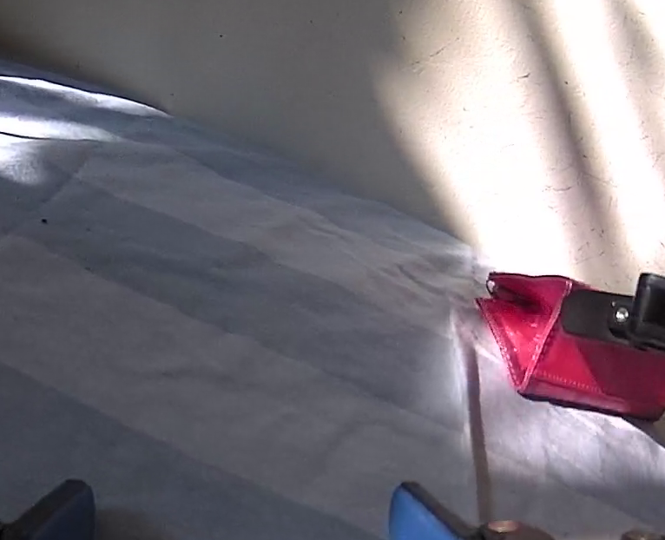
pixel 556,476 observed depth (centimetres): 22.9
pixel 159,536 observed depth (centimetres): 15.1
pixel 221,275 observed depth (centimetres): 25.8
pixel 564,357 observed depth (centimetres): 26.1
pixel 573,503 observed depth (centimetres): 21.9
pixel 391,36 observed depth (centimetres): 34.4
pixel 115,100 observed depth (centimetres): 37.3
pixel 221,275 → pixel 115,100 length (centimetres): 18.0
